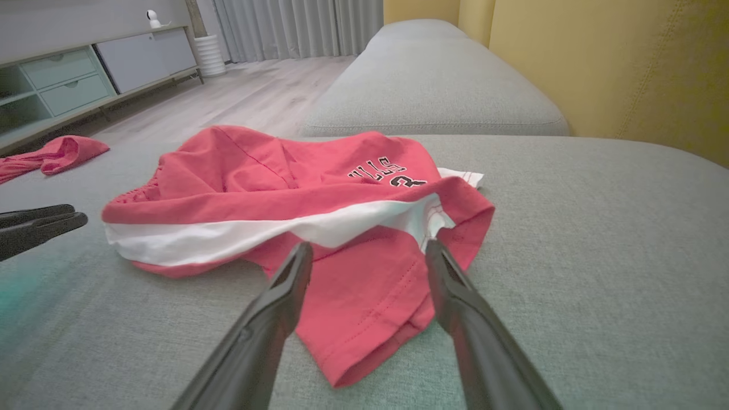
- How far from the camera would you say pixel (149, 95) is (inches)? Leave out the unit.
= 96.5
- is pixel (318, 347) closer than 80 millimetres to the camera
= no
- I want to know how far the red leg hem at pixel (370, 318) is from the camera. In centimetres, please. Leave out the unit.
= 15.6
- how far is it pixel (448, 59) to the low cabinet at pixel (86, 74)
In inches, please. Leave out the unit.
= 86.1
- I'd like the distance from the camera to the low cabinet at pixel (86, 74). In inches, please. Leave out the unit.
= 64.7
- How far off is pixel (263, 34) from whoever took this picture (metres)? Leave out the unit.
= 3.273
